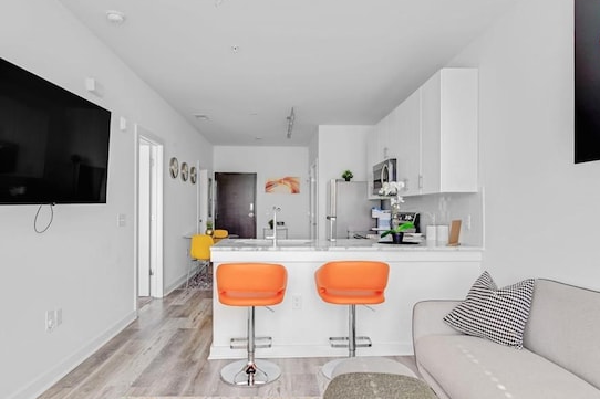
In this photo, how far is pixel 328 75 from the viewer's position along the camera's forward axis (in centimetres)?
427

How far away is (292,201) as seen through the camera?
9.28m

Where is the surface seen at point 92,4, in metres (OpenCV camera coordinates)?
(-1.49, -1.40, 2.78)

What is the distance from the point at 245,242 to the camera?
3.74m

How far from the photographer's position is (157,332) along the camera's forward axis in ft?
12.5

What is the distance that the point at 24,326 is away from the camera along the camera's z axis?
2.42m

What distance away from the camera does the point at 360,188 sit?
632 centimetres

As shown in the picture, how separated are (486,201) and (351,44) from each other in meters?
1.77

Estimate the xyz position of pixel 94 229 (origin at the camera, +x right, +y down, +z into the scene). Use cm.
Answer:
(-177, 26, 332)

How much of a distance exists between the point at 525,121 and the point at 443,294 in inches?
61.5

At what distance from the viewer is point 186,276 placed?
6411 millimetres

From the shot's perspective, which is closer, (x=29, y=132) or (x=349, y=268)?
(x=29, y=132)

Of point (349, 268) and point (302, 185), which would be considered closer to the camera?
point (349, 268)

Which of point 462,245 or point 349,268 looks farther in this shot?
point 462,245

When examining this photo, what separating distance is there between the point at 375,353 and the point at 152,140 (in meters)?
3.55

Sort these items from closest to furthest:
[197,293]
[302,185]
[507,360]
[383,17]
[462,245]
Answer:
1. [507,360]
2. [383,17]
3. [462,245]
4. [197,293]
5. [302,185]

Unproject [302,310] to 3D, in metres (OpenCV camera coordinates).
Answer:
(0.02, 0.95, 3.35)

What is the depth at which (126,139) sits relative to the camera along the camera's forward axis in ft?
13.1

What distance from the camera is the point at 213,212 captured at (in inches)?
349

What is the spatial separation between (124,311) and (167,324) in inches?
18.0

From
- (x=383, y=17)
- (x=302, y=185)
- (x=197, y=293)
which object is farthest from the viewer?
(x=302, y=185)

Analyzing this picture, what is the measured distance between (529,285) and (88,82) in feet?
11.6

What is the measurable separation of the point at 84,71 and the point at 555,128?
11.3ft
